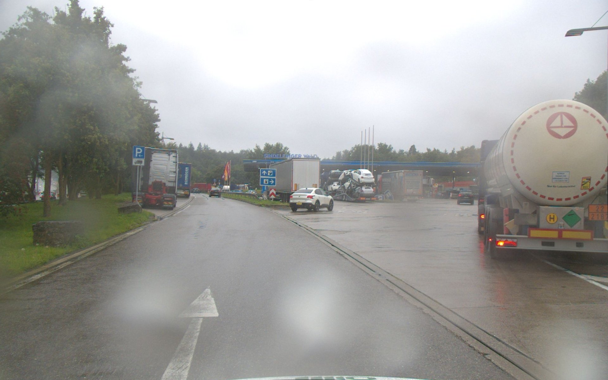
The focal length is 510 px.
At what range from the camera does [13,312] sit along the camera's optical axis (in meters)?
5.98

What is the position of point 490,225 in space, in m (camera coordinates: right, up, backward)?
(3.62, -0.73, -10.16)

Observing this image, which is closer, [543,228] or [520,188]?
[543,228]

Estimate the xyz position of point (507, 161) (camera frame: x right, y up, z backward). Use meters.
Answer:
(3.89, 0.48, -10.02)

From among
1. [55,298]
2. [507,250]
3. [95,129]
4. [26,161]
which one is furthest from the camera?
[95,129]

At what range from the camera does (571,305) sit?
6.95m

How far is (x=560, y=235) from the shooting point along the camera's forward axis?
9.70m

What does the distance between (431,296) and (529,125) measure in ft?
15.3

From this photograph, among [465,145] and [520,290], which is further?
[465,145]

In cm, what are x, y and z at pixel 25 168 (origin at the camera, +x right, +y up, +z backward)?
(-884, 55, -1592)

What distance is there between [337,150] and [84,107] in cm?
2847

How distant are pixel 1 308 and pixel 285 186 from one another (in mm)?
38813

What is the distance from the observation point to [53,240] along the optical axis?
11.8m

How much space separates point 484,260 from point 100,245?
9485mm

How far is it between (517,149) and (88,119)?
14.8 m

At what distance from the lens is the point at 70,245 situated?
12.2 metres

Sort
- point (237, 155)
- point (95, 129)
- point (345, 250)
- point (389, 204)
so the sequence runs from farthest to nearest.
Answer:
point (389, 204), point (237, 155), point (95, 129), point (345, 250)

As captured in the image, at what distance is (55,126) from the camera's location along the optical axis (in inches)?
746

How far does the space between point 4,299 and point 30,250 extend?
5998 mm

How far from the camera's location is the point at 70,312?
6.13 metres

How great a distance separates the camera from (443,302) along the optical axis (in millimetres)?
7141

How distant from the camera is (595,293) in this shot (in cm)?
783

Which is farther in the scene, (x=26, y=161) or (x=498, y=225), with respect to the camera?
(x=26, y=161)
